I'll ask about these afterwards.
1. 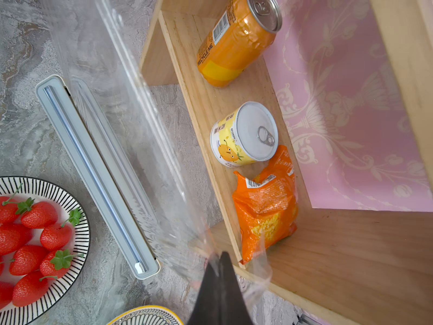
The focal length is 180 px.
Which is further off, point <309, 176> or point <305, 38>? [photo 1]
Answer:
point <309, 176>
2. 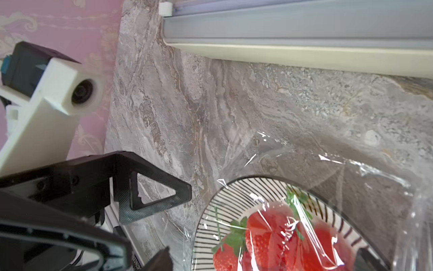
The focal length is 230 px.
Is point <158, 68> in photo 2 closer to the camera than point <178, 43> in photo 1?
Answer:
nope
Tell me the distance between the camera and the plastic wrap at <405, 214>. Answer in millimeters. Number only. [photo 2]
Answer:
124
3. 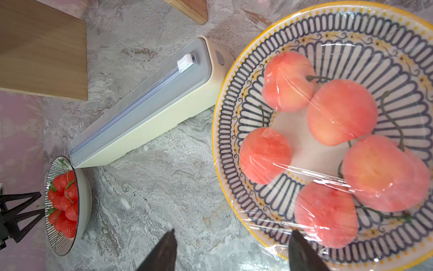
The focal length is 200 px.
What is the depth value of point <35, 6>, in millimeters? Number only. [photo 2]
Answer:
501
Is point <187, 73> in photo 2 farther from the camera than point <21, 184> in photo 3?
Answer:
nope
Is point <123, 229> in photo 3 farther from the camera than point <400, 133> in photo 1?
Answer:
yep
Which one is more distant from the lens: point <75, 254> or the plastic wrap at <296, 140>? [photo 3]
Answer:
point <75, 254>
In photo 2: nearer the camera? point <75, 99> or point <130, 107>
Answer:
point <75, 99>
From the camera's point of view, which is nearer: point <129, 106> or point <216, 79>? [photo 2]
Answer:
point <216, 79>
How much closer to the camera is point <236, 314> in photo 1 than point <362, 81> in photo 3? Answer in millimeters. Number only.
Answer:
108
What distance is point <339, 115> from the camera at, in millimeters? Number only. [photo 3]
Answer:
138
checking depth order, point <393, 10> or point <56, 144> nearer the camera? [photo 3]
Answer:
point <393, 10>
